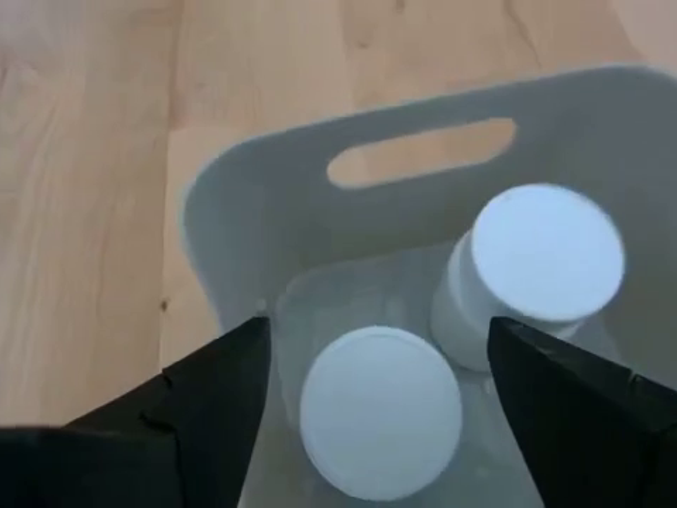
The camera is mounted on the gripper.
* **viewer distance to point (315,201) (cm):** 14.7
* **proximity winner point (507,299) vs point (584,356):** point (584,356)
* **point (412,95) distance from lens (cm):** 22.5
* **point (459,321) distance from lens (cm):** 13.8
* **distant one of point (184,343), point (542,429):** point (184,343)
